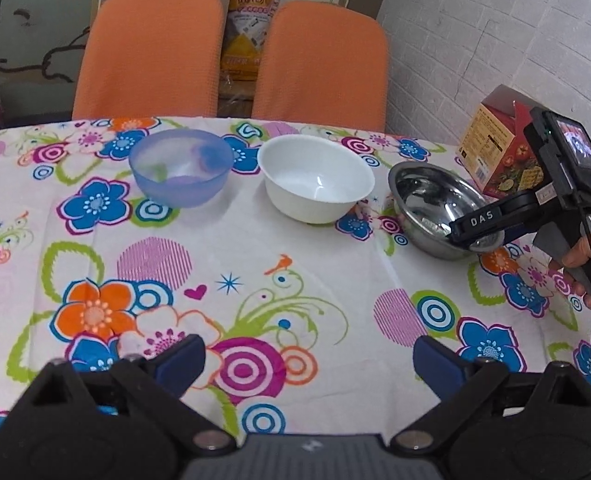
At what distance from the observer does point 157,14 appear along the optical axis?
0.644 meters

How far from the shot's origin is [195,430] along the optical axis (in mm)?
62

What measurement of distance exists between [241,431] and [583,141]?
1.158 ft

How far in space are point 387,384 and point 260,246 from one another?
15.5cm

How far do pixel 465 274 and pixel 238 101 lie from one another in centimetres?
91.2

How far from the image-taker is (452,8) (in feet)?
2.501

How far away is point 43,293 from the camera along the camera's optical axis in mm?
215

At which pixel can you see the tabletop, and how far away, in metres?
(258, 247), 0.299 metres

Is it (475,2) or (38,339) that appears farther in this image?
(475,2)

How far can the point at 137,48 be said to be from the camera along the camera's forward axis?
2.200 ft

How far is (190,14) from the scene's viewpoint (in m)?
0.661

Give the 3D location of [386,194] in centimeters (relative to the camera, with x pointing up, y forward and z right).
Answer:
(5.6, 40.6, 11.0)

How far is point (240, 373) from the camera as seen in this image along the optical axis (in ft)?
0.706

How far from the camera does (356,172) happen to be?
1.150 feet

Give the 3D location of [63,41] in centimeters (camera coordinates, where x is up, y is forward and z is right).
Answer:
(79.1, 96.2, -92.7)

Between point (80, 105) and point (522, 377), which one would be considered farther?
point (80, 105)

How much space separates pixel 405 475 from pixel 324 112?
3.053 feet

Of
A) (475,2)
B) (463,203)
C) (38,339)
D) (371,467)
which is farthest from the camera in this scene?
(475,2)
